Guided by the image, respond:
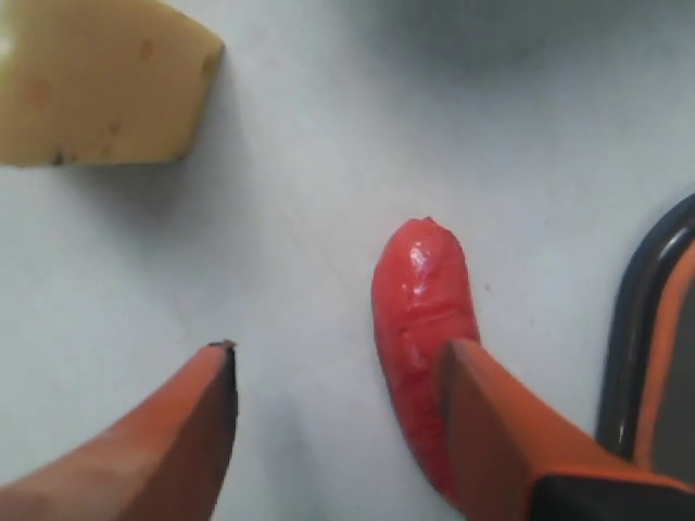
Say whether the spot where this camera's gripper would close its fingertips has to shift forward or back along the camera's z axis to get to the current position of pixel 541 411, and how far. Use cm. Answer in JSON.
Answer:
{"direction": "back", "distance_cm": 3.3}

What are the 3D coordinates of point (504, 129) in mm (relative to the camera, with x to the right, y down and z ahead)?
(46, -31, 155)

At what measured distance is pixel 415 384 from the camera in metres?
0.143

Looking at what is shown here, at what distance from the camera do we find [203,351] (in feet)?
0.356

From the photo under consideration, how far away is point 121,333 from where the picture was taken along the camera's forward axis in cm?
14.8

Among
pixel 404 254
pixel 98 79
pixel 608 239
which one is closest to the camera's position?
pixel 98 79

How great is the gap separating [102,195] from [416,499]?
0.134 metres

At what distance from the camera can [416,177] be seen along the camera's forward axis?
0.153m

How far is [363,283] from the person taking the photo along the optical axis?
0.515 ft

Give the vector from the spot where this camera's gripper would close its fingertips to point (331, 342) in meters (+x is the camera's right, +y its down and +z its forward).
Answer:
(-0.004, 0.000, 0.039)

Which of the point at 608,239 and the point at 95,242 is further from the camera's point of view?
the point at 608,239

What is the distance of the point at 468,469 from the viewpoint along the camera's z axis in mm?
102

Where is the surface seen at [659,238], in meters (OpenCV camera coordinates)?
(0.095, 0.001, 0.164)

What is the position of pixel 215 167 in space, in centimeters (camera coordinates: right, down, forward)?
(-3.5, -1.8, 14.4)

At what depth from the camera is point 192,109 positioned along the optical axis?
5.24 inches

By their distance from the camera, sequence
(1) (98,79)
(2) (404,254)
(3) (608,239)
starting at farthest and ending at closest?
(3) (608,239) > (2) (404,254) > (1) (98,79)

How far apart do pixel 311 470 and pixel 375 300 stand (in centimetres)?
6.1

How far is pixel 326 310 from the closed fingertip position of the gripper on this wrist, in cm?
3.8

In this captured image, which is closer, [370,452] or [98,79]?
[98,79]

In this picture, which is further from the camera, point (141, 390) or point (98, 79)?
point (141, 390)

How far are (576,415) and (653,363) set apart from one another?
31 mm

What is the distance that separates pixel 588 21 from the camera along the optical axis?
153mm

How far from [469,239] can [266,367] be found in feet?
0.233

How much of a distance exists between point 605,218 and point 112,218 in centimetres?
14.3

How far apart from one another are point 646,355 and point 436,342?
7.2 cm

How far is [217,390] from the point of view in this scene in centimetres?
9.9

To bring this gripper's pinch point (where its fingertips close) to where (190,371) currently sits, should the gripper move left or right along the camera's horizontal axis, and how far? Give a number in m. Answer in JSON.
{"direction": "left", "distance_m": 0.028}
